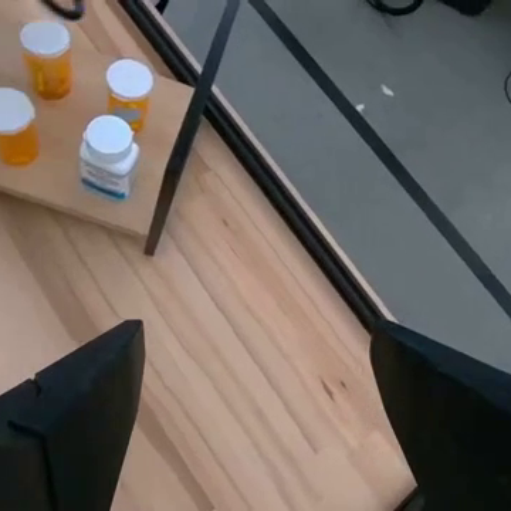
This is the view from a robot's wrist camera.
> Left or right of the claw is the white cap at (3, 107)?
Left.
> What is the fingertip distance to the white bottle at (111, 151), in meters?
0.320 m.
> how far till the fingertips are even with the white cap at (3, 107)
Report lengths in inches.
12.9 in forward.
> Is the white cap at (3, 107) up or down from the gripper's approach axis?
Up.
